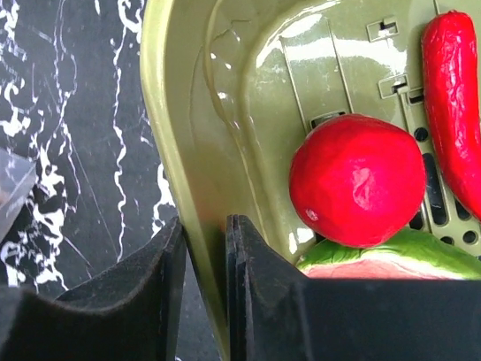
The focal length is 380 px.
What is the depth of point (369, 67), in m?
0.238
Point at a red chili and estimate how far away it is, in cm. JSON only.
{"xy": [449, 37], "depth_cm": 20.8}
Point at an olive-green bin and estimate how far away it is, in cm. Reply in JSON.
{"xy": [280, 41], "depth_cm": 24.1}
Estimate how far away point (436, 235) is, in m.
0.250
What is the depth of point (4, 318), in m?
0.036
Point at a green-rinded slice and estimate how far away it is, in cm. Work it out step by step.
Pixel: (413, 256)
Edge pixels: (307, 252), (469, 254)
Apparent size = √((469 - 307)² + (254 - 252)²) = 162 px
True size ≈ 9.6 cm
Depth = focal length × true size / apparent size = 380 × 9.6 / 162 = 22.5 cm
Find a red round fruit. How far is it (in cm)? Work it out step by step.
Pixel: (358, 178)
Edge pixels: (294, 155), (419, 205)
Apparent size = √((419 - 294)² + (205 - 155)²) = 135 px
True size ≈ 6.9 cm
Depth = focal length × true size / apparent size = 380 × 6.9 / 135 = 19.4 cm
